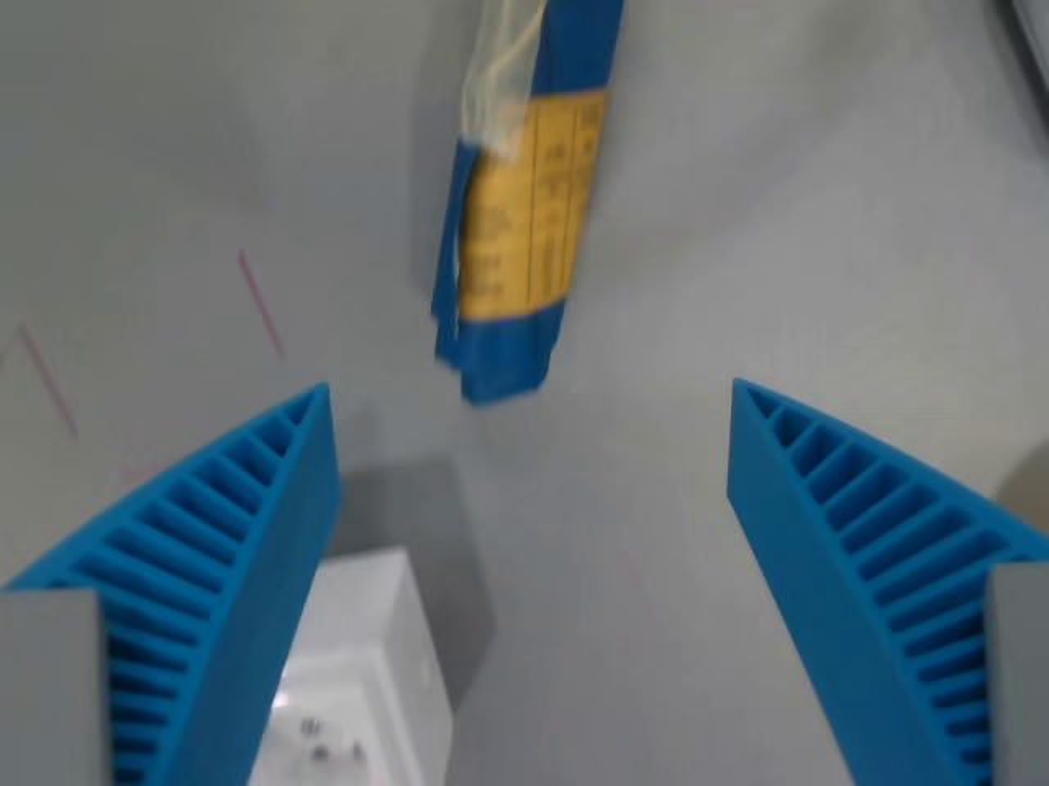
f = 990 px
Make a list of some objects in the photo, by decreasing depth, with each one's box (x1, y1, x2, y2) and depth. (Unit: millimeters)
- white plastic box: [251, 549, 452, 786]; 256 mm
- blue plastic packet: [431, 0, 623, 404]; 224 mm

